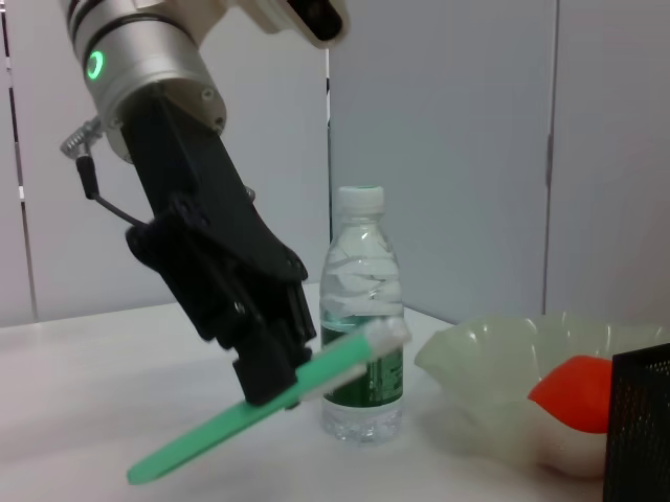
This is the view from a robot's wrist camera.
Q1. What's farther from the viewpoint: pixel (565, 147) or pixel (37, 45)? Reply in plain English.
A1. Pixel (37, 45).

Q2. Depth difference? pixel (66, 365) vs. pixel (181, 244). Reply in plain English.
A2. Looks like 344 mm.

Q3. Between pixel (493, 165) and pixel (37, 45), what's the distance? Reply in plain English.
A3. About 532 mm apart.

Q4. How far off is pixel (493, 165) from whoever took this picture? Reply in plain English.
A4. Its depth is about 644 mm.

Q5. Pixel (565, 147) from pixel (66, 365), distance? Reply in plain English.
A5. approx 508 mm

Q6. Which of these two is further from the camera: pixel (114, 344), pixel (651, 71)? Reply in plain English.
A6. Looks like pixel (114, 344).

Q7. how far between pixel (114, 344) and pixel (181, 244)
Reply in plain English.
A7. Best guess: 452 mm.

